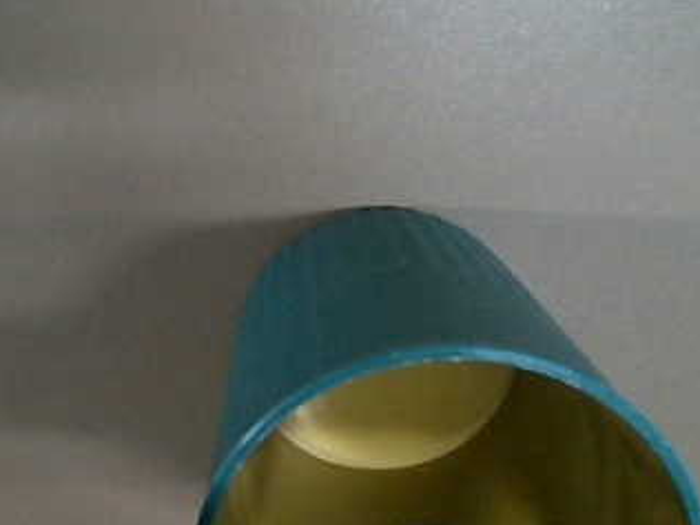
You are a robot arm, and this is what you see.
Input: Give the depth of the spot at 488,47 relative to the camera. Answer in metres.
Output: 0.21 metres
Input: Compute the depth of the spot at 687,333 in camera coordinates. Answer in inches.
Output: 9 inches
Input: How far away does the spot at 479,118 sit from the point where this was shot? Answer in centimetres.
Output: 21 centimetres
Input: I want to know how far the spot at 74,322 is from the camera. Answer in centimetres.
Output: 22 centimetres
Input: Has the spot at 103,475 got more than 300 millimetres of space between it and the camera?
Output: no
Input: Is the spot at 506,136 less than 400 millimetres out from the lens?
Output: yes
